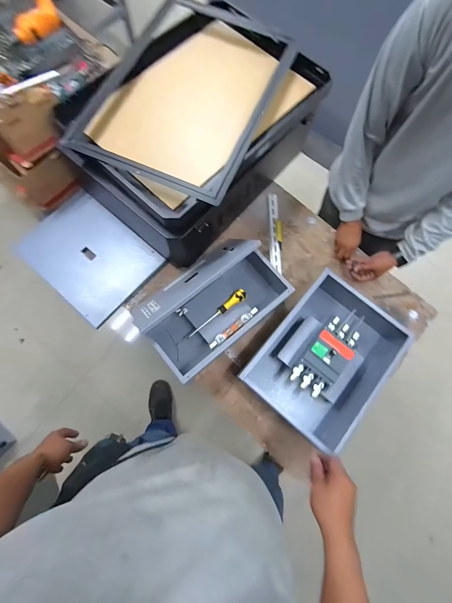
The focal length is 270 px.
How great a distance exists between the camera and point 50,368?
1575mm

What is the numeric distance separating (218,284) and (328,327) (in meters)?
0.343

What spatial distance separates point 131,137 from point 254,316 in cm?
62.2

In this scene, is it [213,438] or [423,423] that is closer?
[213,438]

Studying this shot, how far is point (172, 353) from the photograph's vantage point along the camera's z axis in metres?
0.827

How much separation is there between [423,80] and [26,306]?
188.3 cm

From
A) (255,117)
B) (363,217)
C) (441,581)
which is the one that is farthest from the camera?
(441,581)

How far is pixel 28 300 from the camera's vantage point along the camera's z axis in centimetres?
154.4

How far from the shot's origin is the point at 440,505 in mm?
1579

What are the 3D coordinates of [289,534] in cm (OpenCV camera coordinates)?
(16.3, 59.2, 68.9)

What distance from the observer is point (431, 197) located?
710 mm

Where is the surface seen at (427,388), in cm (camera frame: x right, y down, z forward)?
(136.7, 58.8, 183.9)

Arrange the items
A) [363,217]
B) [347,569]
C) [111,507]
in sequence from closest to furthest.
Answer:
[111,507], [347,569], [363,217]

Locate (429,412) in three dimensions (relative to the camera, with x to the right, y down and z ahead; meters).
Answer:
(1.343, 0.731, 1.786)

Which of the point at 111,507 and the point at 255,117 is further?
the point at 255,117

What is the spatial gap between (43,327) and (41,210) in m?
0.818

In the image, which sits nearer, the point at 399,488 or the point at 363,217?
the point at 363,217

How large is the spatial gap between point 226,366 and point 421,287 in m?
1.810

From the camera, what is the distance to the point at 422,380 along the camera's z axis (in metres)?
1.875

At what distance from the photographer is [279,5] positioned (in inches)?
60.90

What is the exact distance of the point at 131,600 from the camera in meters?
0.209

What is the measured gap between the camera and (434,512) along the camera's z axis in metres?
1.600

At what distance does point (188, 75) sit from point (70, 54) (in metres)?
0.713
